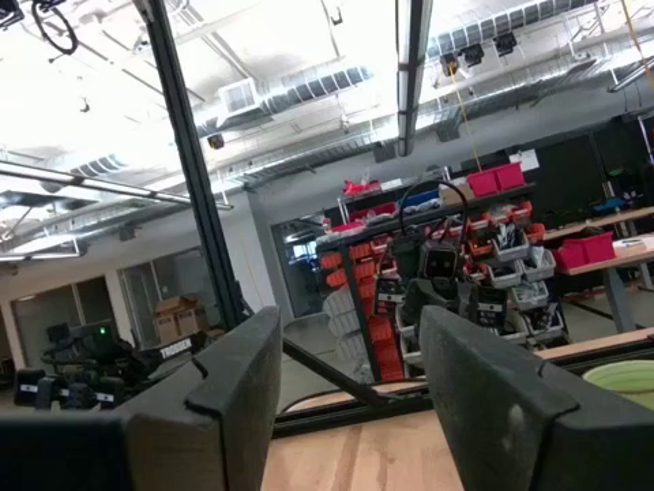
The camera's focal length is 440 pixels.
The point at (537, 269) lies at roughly 2.25 m from the camera.
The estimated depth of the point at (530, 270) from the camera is 2.25 m.
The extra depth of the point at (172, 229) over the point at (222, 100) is 1.39 m.
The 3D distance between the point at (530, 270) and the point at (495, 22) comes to 2.21 m.
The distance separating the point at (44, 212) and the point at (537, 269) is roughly 4.70 m.
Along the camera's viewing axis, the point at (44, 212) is 4.55 m out.
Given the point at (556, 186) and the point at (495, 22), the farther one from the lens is the point at (556, 186).
